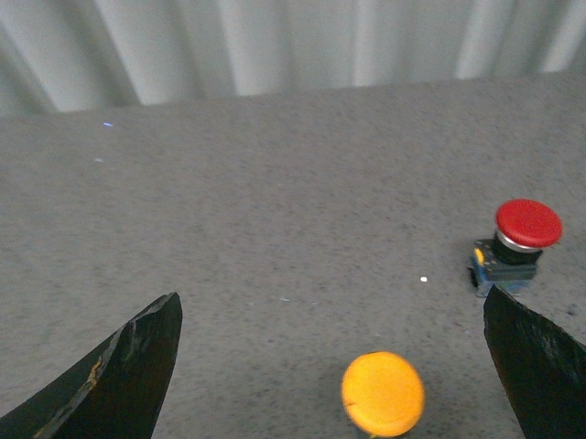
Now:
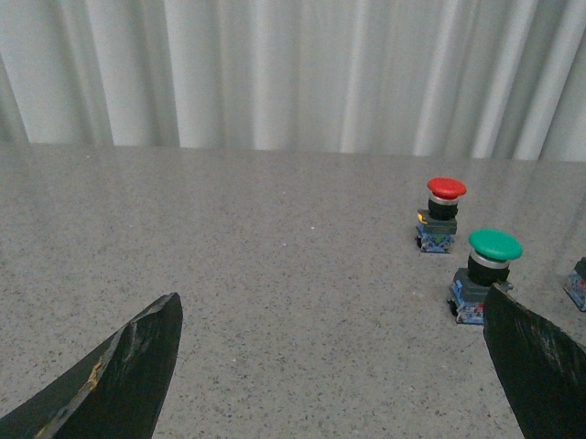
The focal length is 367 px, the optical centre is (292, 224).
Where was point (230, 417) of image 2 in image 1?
out of view
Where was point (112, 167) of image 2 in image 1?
[58, 156]
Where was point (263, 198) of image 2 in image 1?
[252, 199]
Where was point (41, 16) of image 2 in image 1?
out of view
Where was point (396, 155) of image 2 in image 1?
[430, 80]
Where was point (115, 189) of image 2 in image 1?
[62, 201]
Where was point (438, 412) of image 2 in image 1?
out of view
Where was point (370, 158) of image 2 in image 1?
[395, 93]
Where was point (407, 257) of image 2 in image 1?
[458, 309]
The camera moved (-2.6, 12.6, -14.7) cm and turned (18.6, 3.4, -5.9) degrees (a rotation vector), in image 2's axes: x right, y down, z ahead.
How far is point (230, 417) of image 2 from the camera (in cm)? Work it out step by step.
Same point in image 1: out of view, so can't triangulate
Depth ≈ 23.0 cm
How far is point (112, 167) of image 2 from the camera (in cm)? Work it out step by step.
Same point in image 1: (58, 156)
Lens distortion: small
With the camera's turn undone = (58, 156) rotated by (-18.6, -3.4, 5.9) degrees = (33, 250)
Disparity in y = 250 - 167 = 83 px
Pixels from centre = 250 - 224 = 26 px
Depth = (focal length · move down - pixels from centre · move ahead) / disparity = (367 · 12.6 - 26 · (-14.7)) / 83 = (4624.2 - (-382.2)) / 83 = 5006.4 / 83 = 60.3 cm
